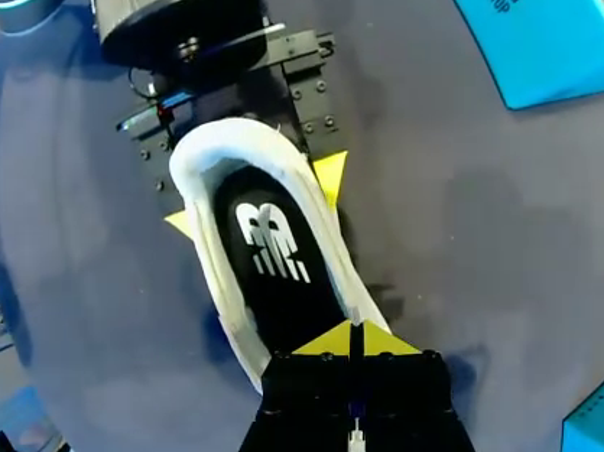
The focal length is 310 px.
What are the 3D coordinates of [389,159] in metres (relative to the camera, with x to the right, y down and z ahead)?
(0.067, -0.052, 0.225)

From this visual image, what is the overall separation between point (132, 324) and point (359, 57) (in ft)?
0.991

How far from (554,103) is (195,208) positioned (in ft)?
1.130

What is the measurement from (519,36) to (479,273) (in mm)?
210

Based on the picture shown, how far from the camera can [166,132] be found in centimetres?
16.1

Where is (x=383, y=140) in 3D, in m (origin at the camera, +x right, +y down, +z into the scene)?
(0.062, -0.067, 0.225)

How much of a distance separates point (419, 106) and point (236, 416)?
0.315 meters

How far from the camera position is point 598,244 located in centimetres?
22.3

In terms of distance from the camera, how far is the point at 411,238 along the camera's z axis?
0.226 meters

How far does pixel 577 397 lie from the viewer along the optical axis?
22.9 centimetres

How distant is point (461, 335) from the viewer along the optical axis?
0.749 ft

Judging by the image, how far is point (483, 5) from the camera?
0.185 m

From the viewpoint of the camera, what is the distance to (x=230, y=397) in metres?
0.232

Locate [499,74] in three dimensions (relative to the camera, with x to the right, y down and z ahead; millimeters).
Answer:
(176, -141, 211)

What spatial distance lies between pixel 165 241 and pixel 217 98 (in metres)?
0.121

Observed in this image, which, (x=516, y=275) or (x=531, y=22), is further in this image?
(x=516, y=275)

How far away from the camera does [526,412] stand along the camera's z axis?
23.0 cm

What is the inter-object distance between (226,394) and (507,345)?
0.265 m

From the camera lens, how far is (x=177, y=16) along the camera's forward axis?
81mm

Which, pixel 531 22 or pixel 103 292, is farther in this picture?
pixel 103 292
